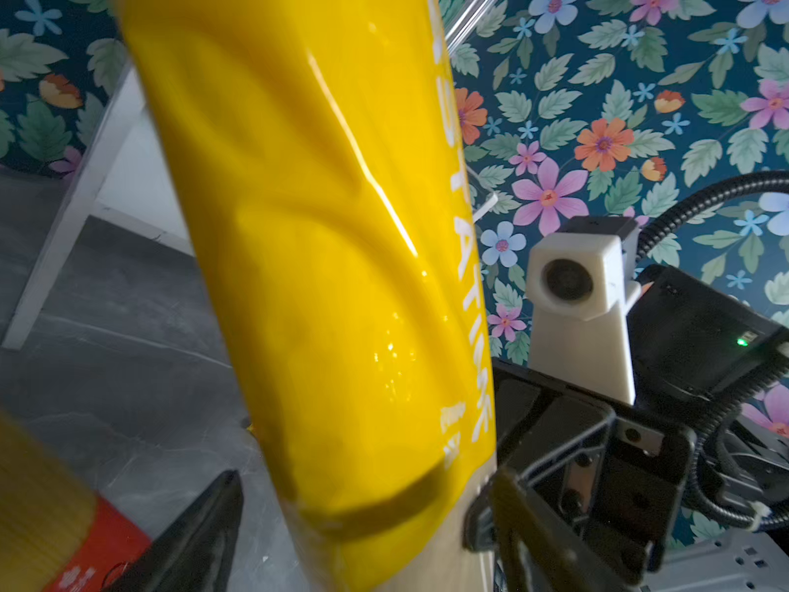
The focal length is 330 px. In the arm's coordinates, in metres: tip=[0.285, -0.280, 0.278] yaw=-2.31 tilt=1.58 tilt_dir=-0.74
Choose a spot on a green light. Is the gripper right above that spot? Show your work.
Green light: at (743, 342)
Going straight down, the gripper lands at: (368, 490)
Gap right in the picture ≈ 0.142 m
Gap up in the picture ≈ 0.074 m
Picture right, in the arm's axes = (cos(yaw), sin(yaw)) = (cos(-2.31), sin(-2.31)) = (-0.674, -0.739)
Picture up, in the arm's axes = (-sin(yaw), cos(yaw)) = (0.739, -0.674)
Move = gap right × picture right + gap up × picture up = 0.142 × (-0.674, -0.739) + 0.074 × (0.739, -0.674) = (-0.041, -0.155) m
Target = tip + move = (0.285, -0.280) + (-0.041, -0.155) = (0.244, -0.435) m
Distance to move = √((-0.041)² + (-0.155)²) = 0.160 m
Lined up (within 0.02 m)? 0.160 ≥ 0.02, so no
